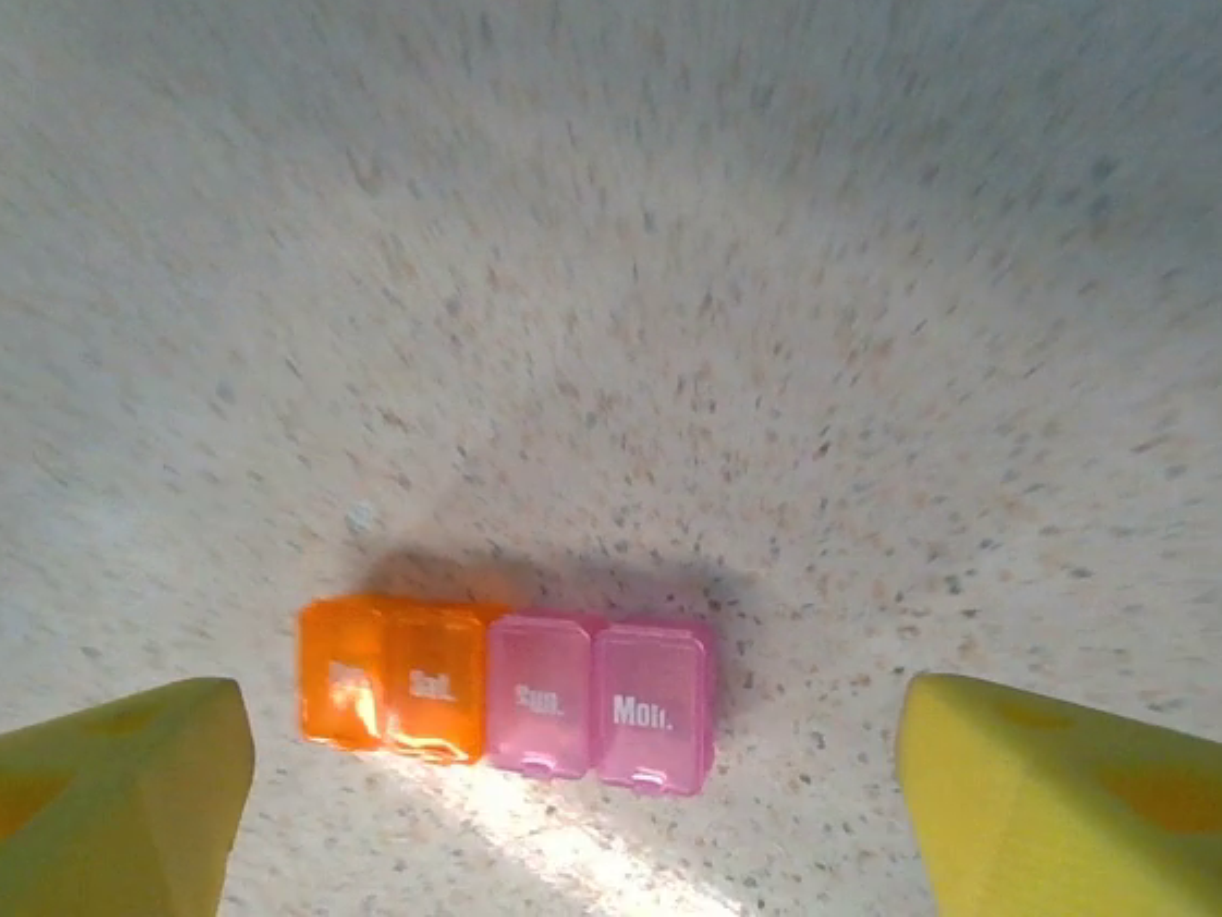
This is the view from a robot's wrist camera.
Query: The strip seen at [506, 689] — how wide is it in reality? No need to be exact. Write numbers in words.
Result: four centimetres
Query: From end to end, how long is the strip seen at [506, 689]? No need to be exact. Write numbers in words.
Result: eleven centimetres
Query: What is the depth value of the strip seen at [506, 689]? No need to be exact. Write numbers in words.
Result: twenty-two centimetres
